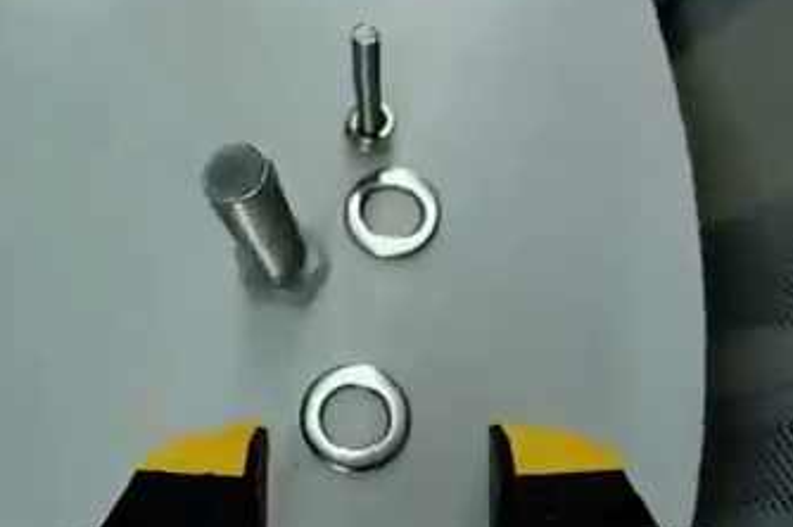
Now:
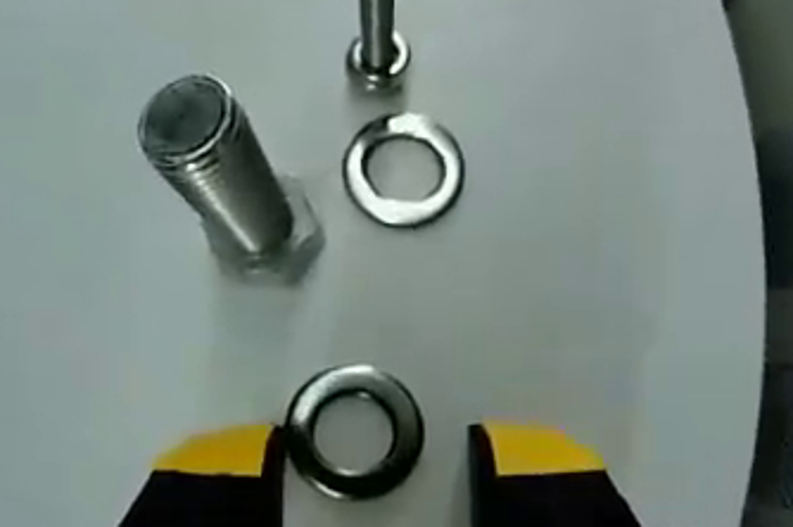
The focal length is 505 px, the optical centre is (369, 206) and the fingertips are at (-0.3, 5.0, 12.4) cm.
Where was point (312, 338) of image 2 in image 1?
[320, 346]
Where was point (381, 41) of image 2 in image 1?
[372, 112]
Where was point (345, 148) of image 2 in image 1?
[345, 196]
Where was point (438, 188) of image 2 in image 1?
[419, 227]
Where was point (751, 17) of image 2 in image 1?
[696, 70]
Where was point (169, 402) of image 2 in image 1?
[189, 403]
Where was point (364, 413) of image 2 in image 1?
[363, 403]
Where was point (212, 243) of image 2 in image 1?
[241, 269]
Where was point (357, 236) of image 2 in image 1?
[355, 265]
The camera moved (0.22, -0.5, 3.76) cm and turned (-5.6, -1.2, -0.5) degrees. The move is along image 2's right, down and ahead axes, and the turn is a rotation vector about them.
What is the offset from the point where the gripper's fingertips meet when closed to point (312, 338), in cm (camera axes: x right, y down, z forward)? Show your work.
Match in image 1: (320, 346)
Lens distortion: small
Corrected for the turn = (320, 346) rotated by (5.6, 1.2, 0.5) degrees = (331, 294)
Parallax in y = 294 − 338 = -44 px
Pixels from centre = 294 − 206 = 88 px
Depth = (focal length × move down − pixels from centre × move ahead) ÷ parallax = (505 × (-0.5) − 88 × 3.76) ÷ (-44) = (-252.5 − 330.88) ÷ (-44) = -583.38 ÷ (-44) = 13.3 cm
Right of the camera = (x − centre x) × depth ÷ focal length = (312 − 369) × 13.3 ÷ 505 = -1.5 cm
Down from the camera = (y − centre y) × depth ÷ focal length = (338 − 206) × 13.3 ÷ 505 = 3.5 cm
From the fingertips = (right, down, depth) − fingertips = (-1.5, 3.5, 13.3) − (-0.3, 5.0, 12.4) = (-1.2, -1.5, 0.9) cm
Between the fingers? maybe
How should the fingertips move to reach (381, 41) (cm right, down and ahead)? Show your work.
Match in image 1: (372, 112)
Lens distortion: too large to triangulate
Estimated depth ≈ 13.9 cm
Right of the camera ≈ 0.3 cm
Down from the camera ≈ -4.7 cm
From the fingertips = (right, down, depth) − fingertips = (0.3, -4.7, 13.9) − (-0.3, 5.0, 12.4) = (0.6, -9.7, 1.5) cm
Between the fingers? no
